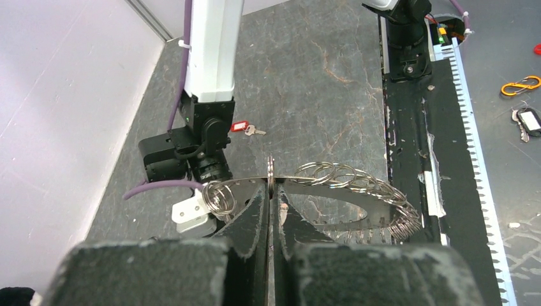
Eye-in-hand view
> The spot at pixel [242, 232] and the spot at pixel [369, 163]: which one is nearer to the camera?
The spot at pixel [242, 232] is closer to the camera.
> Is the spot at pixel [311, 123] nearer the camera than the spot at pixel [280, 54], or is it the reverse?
The spot at pixel [311, 123] is closer to the camera.
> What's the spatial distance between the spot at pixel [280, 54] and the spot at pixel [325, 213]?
roughly 42.3 cm
